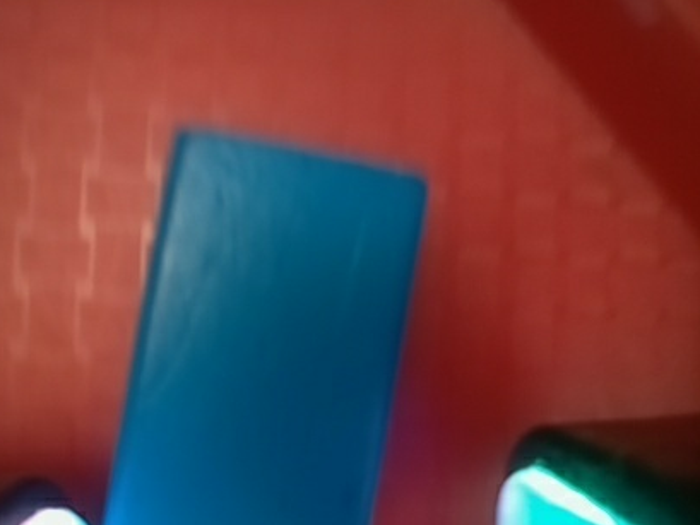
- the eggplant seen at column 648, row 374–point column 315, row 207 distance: not found
- block in frame: yes
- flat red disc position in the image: not visible
- distance from camera to point column 187, row 272: 0.080 m
- camera depth of point column 4, row 448: 0.088 m
